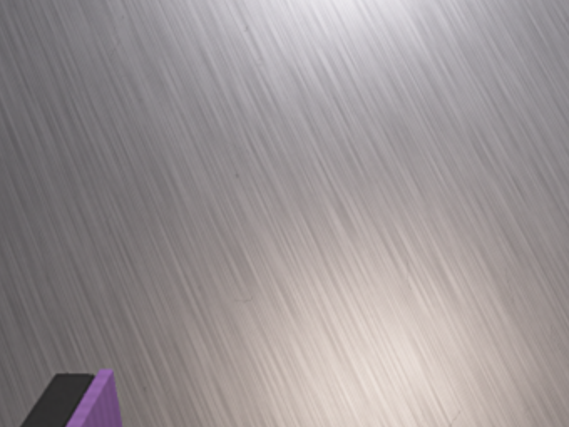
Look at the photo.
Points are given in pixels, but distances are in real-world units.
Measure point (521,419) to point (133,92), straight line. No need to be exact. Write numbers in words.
six inches
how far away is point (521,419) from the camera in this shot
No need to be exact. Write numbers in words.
eight inches
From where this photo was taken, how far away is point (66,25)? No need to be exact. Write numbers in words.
eight inches
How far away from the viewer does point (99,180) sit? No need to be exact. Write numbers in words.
eight inches
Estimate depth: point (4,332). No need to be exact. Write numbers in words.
eight inches
